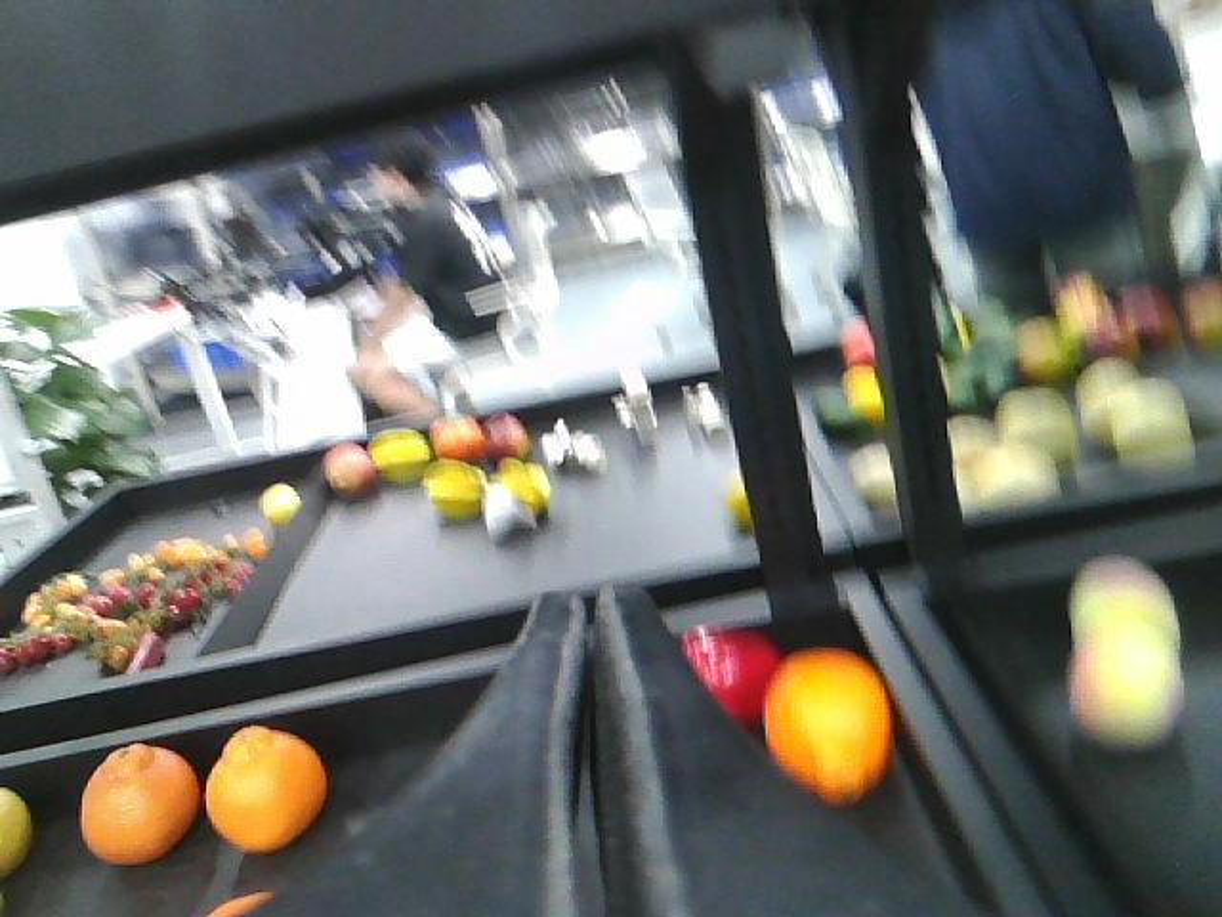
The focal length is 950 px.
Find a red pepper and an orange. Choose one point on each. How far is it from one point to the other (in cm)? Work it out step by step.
Red pepper: at (730, 661), depth ≈ 79.3 cm
Orange: at (825, 719), depth ≈ 68.5 cm
Offset in the image plane ≈ 5.3 cm
Depth offset = 79.3 − 68.5 = 10.8 cm
Straight-line distance = √(offset in the image plane² + depth offset²) = √(5.3² + 10.8²) = 12.0 cm
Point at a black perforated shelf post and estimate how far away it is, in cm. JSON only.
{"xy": [755, 325], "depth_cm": 78.6}
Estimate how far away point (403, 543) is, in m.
1.338
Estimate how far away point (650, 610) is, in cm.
11.1
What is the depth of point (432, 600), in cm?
115.1
